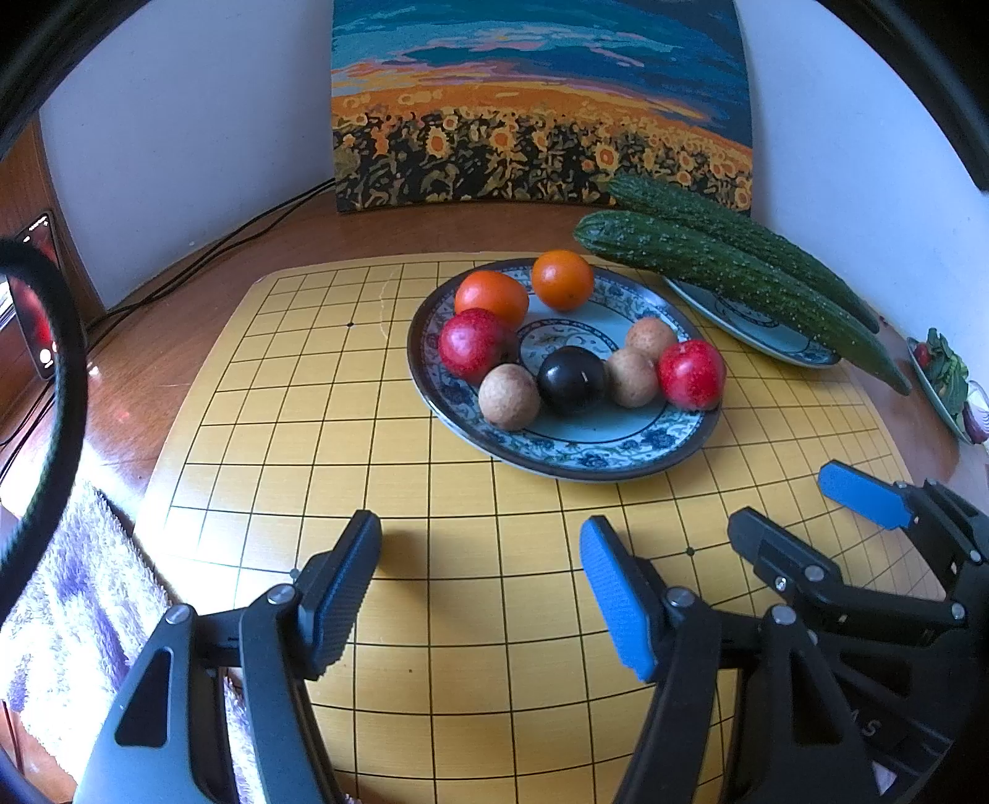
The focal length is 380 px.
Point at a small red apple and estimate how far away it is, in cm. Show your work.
Position in the image: (475, 339)
Edge pixels: (443, 364), (505, 324)
Size in pixels = √((505 − 443)² + (364 − 324)²) = 74 px
Physical size ≈ 2.9 cm
Depth = focal length × physical size ÷ size in pixels = 380 × 2.9 ÷ 74 = 14.9 cm
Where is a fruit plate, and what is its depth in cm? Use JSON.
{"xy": [606, 444], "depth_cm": 14.3}
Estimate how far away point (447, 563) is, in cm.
11.9
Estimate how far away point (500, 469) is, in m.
0.142
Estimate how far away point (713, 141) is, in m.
0.290
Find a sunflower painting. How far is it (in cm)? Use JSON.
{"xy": [458, 99], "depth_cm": 26.7}
